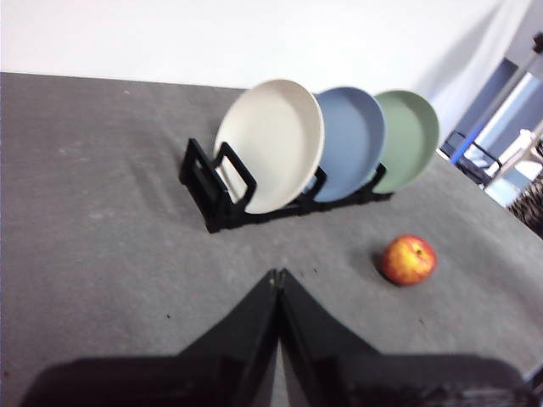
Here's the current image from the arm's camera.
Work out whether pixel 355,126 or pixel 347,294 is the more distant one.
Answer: pixel 355,126
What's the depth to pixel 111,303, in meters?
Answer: 0.411m
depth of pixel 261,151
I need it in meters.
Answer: 0.595m
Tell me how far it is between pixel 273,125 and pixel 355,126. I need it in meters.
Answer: 0.147m
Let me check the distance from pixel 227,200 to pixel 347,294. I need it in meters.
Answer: 0.216m
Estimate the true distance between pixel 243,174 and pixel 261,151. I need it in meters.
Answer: 0.067m
